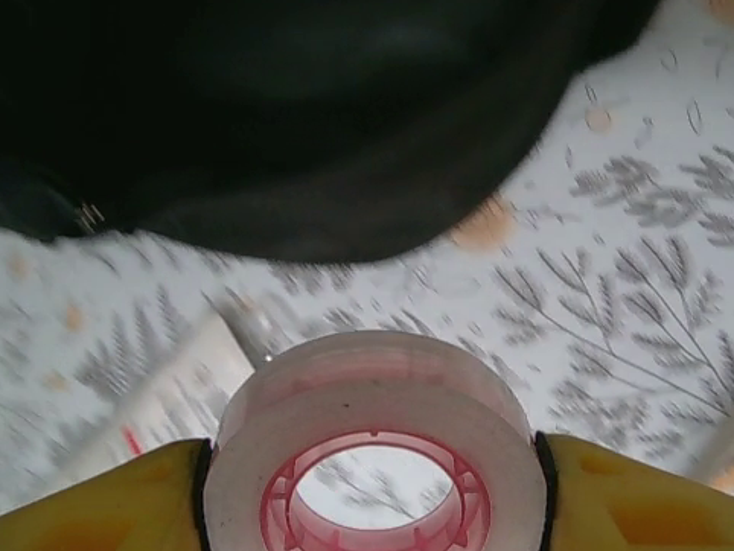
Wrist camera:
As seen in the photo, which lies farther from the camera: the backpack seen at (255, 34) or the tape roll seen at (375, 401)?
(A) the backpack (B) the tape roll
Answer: A
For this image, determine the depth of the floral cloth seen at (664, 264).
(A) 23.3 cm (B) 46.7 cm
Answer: A
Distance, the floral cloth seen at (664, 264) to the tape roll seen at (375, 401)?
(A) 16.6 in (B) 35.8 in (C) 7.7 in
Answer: C
